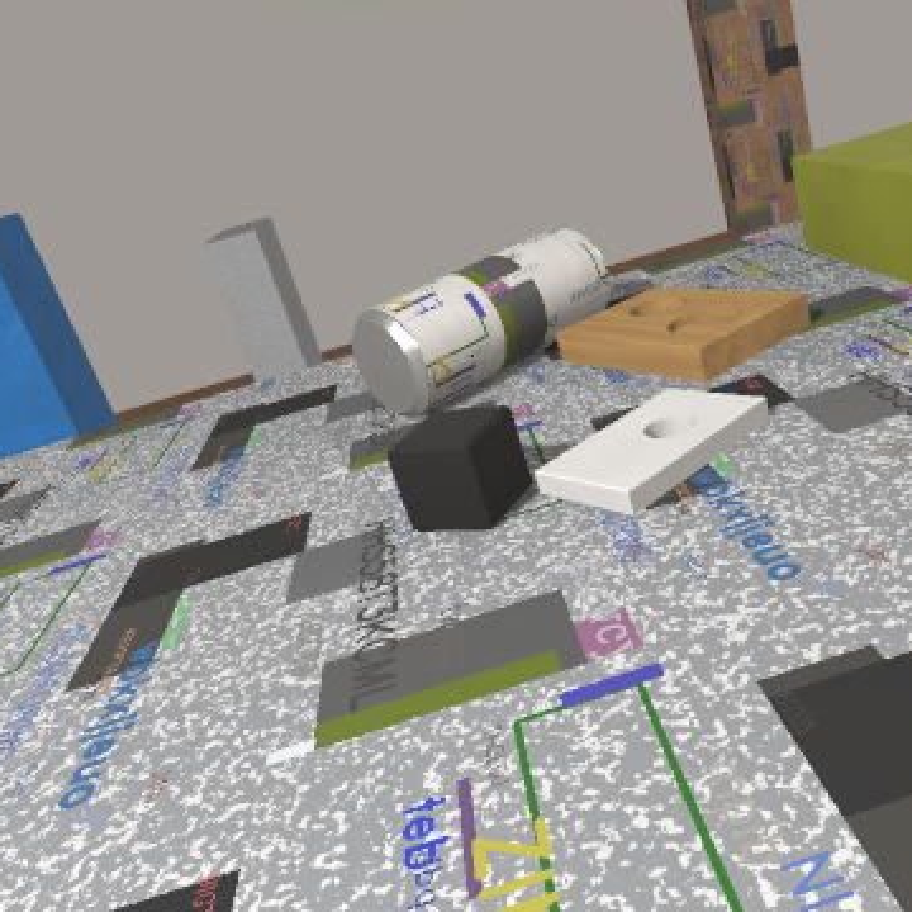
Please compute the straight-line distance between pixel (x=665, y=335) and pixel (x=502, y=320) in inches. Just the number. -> 3
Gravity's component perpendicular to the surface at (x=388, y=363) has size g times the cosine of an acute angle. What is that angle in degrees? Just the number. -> 90
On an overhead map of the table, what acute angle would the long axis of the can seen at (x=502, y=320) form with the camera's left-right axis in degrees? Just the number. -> 40
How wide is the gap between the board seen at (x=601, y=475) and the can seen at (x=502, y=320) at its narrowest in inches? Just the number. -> 4
